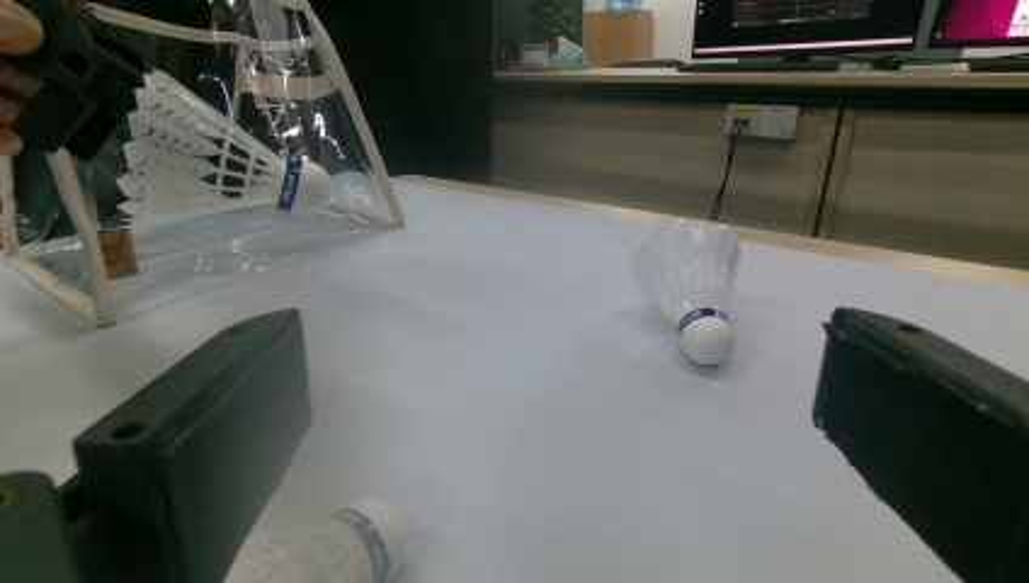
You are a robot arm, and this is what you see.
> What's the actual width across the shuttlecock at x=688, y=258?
47 millimetres.
